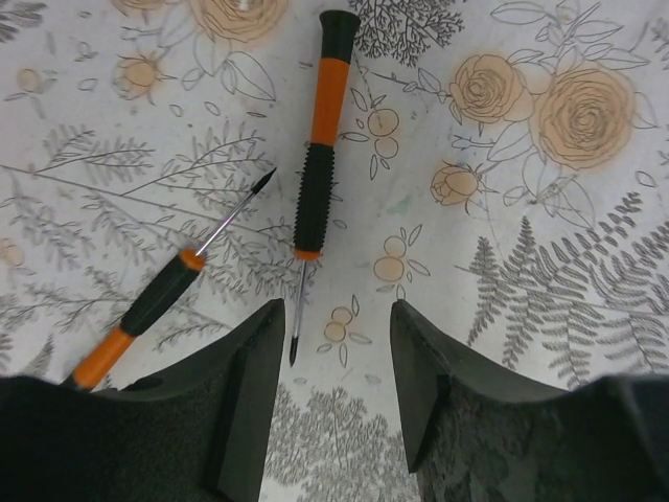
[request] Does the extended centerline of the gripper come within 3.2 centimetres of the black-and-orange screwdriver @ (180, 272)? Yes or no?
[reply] No
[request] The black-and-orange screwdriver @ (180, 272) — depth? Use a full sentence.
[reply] From the viewpoint of this photo, the black-and-orange screwdriver @ (180, 272) is 17.0 centimetres away.
